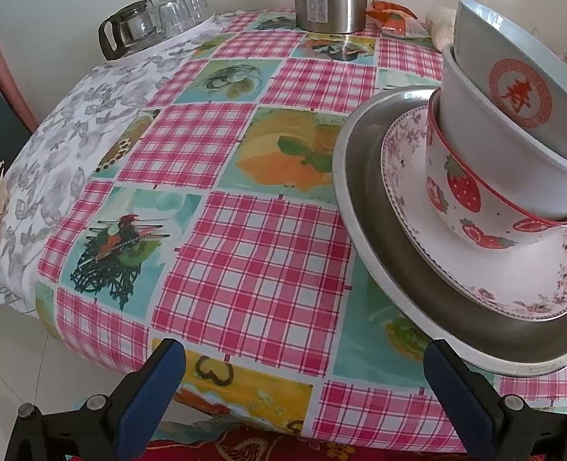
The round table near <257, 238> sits 0.210 m from the camera.
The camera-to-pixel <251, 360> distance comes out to 0.161 m.
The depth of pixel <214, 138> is 0.276 m.
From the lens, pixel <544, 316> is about 0.101 m away.
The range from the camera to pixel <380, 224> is 0.142 m.
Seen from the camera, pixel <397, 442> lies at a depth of 0.134 m.
